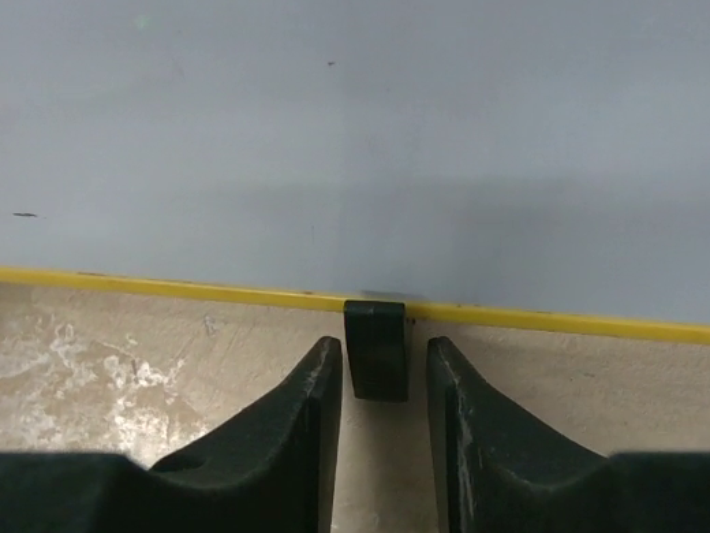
> Depth to the spot at [6, 416], please. (in cm) Round it. Number only.
18
> Give me the depth of the spot at [107, 96]. (in cm) Round it. Number only.
10
> how far away is the spot at [429, 100] from the camera in this shot
(in cm) Round it. Number only.
9
> What is the depth value of the spot at [10, 213], in cm? Round it. Number only.
14
